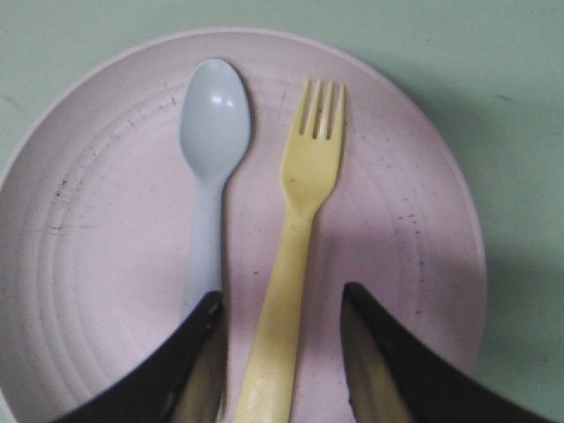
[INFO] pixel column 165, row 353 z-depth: 8.2 centimeters
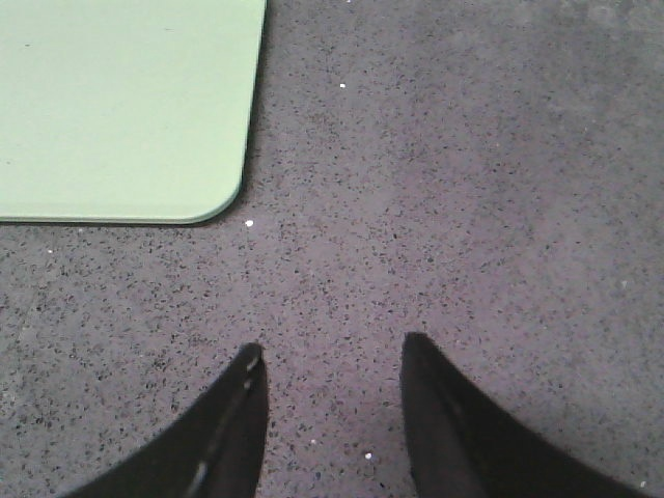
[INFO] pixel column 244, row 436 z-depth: 8.5 centimeters
